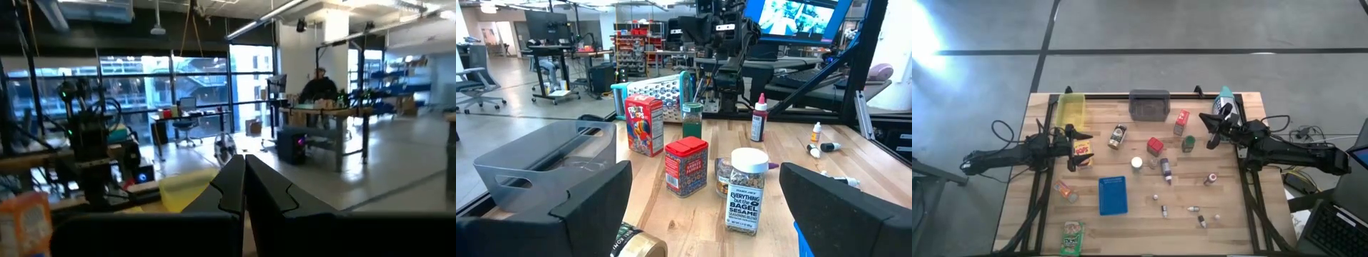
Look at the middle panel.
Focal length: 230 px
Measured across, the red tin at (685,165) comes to 74 millimetres.
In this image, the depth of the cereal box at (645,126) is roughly 518 millimetres.
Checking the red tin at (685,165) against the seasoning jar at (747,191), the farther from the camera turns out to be the red tin.
